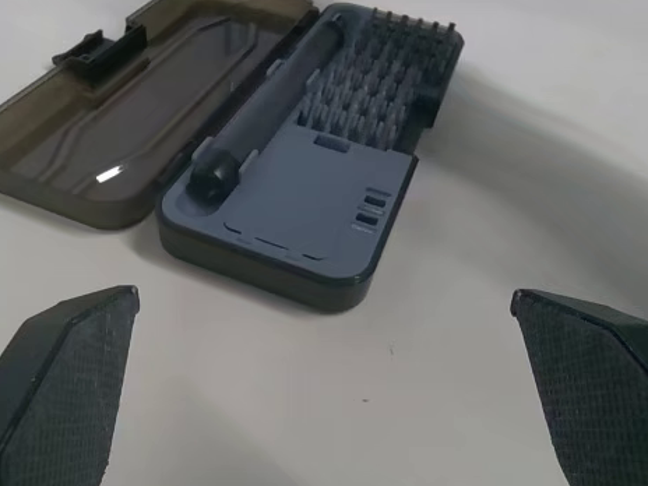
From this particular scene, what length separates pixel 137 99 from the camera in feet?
0.830

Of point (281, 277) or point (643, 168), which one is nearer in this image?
point (281, 277)

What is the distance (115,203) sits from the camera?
193 millimetres

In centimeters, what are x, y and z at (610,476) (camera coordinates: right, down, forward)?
(3.8, 3.1, 7.6)

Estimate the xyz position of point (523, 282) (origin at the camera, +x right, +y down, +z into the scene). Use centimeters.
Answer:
(7.1, 1.4, 20.5)

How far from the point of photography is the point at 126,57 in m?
0.277

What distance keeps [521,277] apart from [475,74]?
148 millimetres

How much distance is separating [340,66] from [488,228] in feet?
0.336

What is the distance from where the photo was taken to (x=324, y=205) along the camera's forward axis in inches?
7.84

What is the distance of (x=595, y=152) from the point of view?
27.1 centimetres

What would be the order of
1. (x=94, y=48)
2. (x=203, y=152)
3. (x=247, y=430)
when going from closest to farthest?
1. (x=247, y=430)
2. (x=203, y=152)
3. (x=94, y=48)

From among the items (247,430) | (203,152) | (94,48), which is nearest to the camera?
(247,430)

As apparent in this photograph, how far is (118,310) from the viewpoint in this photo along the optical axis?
0.291 ft

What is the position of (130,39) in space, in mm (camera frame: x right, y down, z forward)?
(-100, -105, 280)

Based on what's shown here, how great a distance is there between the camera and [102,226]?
0.197 meters

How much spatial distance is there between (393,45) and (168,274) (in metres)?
0.170

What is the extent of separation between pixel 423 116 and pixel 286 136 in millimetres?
72

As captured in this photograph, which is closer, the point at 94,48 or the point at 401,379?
the point at 401,379

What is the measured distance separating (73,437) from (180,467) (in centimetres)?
8.0

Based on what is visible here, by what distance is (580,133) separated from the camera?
0.282 m

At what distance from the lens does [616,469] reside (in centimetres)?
7.5

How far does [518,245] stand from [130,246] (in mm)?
146

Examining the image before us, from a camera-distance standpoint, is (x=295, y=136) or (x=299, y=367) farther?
(x=295, y=136)
